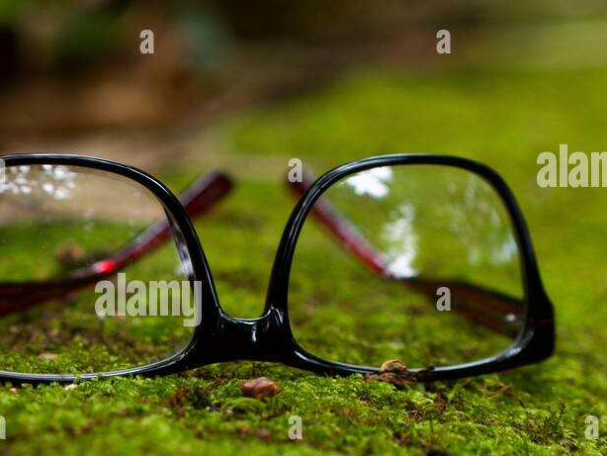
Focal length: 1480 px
- How far is the eyeglass nose bridge from where the picture was taken (centimeters)?
- 29.3cm
- Where along the depth axis is the eyeglasses, counting from the camera (centimeters)?
- 32.1cm
- Tell me how far into the scene the black eyeglass frame sits, measured from the camera. I need it in centimeters.
- 29.2cm
